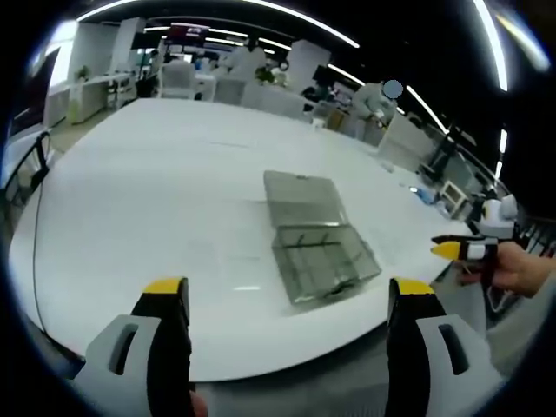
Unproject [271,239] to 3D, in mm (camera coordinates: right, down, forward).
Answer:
(-25, 65, 320)

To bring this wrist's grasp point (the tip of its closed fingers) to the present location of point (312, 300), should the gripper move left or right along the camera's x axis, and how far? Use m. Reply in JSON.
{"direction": "right", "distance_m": 0.043}

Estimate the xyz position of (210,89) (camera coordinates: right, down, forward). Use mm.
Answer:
(-850, -1279, 1683)

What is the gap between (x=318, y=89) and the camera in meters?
3.508

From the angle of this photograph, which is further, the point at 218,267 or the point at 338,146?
the point at 338,146

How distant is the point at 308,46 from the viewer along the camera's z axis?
3.620m

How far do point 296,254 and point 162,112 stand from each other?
2.771 feet

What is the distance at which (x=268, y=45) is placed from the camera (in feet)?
11.602

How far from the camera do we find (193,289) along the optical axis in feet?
0.662

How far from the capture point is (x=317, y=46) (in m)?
3.612

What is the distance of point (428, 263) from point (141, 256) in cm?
69.5

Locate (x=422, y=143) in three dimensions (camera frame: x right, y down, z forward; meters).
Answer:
(1.195, -0.508, 1.226)

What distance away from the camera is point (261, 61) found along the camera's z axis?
1892 millimetres

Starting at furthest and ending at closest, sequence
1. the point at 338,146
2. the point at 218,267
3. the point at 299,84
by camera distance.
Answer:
the point at 299,84
the point at 338,146
the point at 218,267

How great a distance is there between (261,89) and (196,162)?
0.900m

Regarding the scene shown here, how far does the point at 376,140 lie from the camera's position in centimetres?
153.3

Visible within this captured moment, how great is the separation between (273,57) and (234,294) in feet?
17.329

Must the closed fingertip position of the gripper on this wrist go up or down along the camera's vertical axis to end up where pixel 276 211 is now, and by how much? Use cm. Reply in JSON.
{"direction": "up", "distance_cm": 3.4}

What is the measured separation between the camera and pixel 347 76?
12.825 ft

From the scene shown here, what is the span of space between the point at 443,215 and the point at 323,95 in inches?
143.47

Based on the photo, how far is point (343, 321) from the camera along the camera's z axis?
0.757 ft

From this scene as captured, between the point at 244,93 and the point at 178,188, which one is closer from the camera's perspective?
the point at 178,188

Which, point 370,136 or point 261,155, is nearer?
point 261,155

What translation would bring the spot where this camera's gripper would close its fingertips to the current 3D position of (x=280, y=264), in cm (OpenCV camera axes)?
(-0.6, 4.9, 15.8)

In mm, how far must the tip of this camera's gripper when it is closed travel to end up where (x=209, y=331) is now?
144

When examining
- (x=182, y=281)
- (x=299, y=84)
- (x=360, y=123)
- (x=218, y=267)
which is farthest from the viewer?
(x=299, y=84)

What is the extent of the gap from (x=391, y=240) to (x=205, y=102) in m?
1.175
